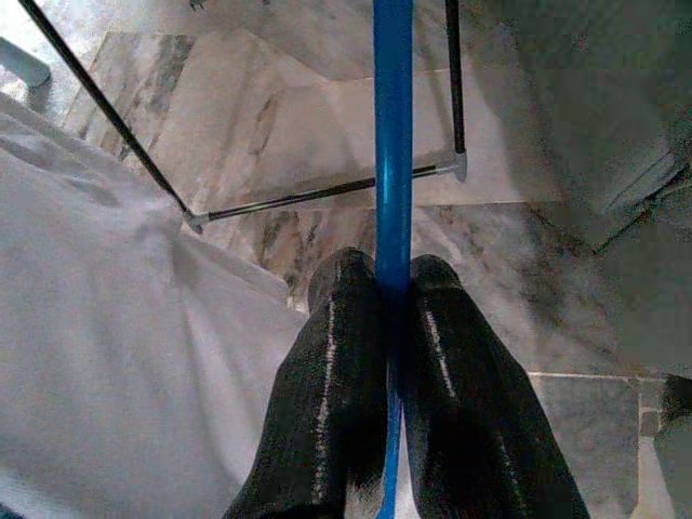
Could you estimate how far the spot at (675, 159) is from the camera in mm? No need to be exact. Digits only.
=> 364
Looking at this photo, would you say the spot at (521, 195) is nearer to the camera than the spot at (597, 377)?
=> No
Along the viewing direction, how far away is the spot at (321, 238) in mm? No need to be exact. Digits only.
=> 855
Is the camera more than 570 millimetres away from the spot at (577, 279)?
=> Yes
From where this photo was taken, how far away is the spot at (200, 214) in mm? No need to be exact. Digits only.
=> 930
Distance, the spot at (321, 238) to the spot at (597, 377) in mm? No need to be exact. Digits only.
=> 526
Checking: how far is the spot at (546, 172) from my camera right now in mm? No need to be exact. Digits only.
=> 791
